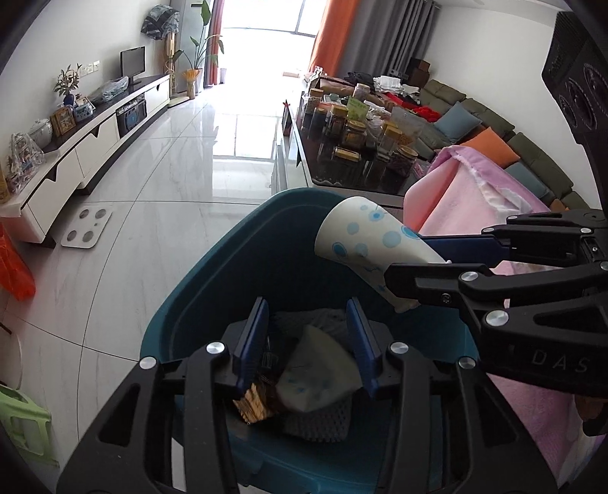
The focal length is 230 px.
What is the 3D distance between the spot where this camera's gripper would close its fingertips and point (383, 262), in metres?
0.053

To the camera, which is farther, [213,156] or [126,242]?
[213,156]

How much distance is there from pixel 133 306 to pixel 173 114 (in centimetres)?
204.1

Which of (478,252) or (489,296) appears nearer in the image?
(489,296)

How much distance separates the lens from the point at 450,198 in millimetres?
327

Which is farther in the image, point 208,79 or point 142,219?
point 208,79

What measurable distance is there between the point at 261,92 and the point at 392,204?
289.9cm

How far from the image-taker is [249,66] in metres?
3.096

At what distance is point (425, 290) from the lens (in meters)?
0.102

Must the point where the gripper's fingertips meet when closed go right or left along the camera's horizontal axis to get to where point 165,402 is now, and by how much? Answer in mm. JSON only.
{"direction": "left", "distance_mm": 47}

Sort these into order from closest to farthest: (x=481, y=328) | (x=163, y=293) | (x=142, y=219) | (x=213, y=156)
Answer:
1. (x=481, y=328)
2. (x=163, y=293)
3. (x=142, y=219)
4. (x=213, y=156)

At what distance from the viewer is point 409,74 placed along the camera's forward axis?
2434 mm

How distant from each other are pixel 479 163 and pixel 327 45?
333.6 cm

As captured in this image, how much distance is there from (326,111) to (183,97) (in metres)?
2.257

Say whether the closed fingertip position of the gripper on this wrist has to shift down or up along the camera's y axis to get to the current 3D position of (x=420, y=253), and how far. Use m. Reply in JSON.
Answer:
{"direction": "up", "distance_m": 0.030}

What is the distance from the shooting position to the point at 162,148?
137.3 cm

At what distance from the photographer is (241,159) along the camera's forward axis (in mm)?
1441

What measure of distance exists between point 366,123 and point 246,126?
131.5cm

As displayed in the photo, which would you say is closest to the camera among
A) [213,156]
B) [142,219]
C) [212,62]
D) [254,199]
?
[142,219]

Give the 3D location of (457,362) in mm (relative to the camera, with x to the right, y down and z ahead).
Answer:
(54, 42, 63)

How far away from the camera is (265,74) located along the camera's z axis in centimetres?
329.2

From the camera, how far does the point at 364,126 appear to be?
822 millimetres

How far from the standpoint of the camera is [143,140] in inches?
55.76

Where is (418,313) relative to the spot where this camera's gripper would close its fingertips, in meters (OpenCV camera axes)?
(0.116, 0.035, 0.084)

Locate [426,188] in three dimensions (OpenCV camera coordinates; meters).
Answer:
(0.233, -0.112, 0.401)

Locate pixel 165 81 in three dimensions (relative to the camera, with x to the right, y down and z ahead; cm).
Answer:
(-143.4, -168.0, 160.2)

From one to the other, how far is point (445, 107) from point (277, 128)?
1.793 meters
